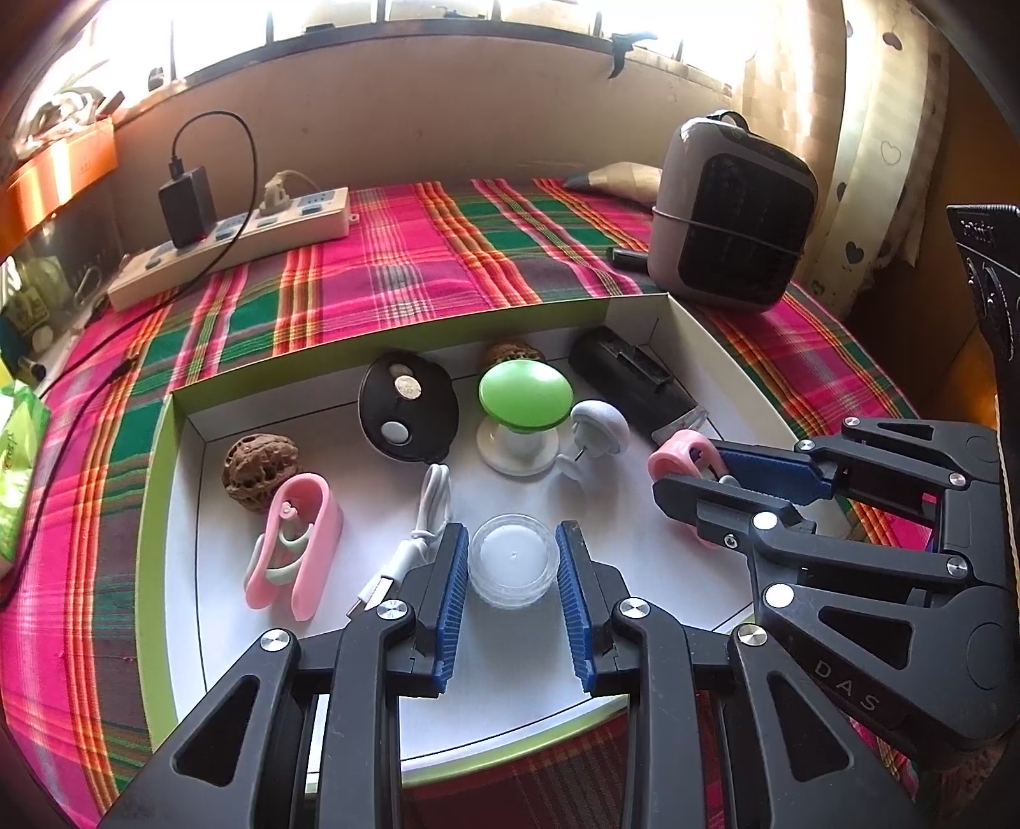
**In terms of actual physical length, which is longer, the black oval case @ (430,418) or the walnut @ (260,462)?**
The black oval case.

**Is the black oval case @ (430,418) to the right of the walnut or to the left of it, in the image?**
Right.

